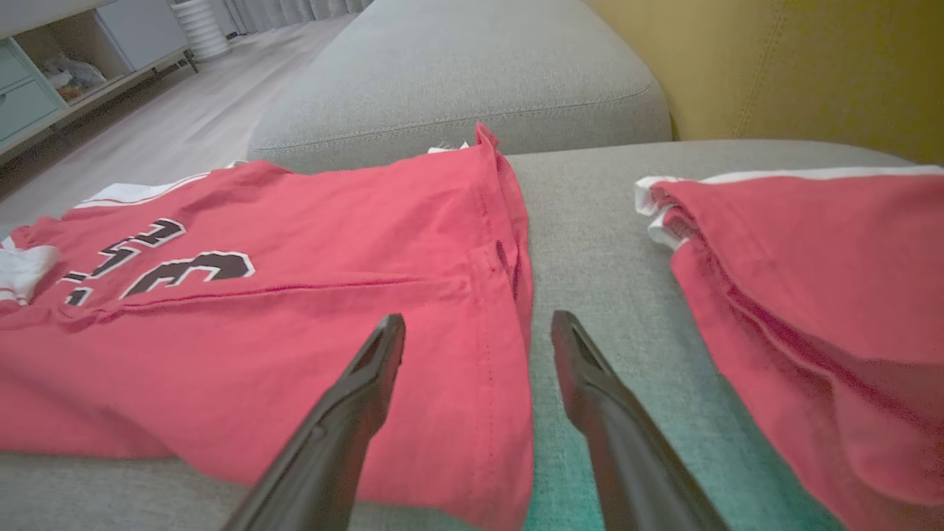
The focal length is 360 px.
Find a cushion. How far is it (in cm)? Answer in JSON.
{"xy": [434, 65], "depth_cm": 46.2}
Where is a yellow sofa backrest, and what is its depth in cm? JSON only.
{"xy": [778, 68], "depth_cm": 30.9}
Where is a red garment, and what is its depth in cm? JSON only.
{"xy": [178, 362], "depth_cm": 14.6}
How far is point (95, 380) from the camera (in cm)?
13.9
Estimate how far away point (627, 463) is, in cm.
6.4
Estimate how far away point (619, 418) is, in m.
0.07
